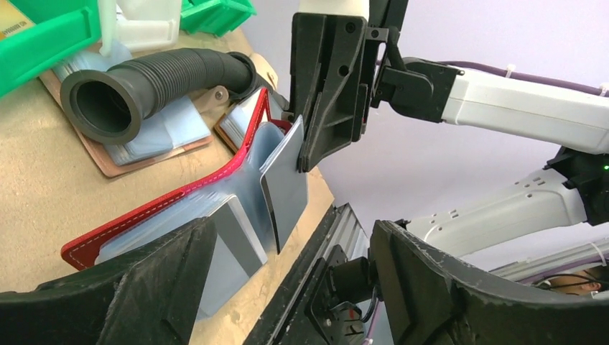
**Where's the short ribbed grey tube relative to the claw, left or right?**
left

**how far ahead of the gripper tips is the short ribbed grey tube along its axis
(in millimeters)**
116

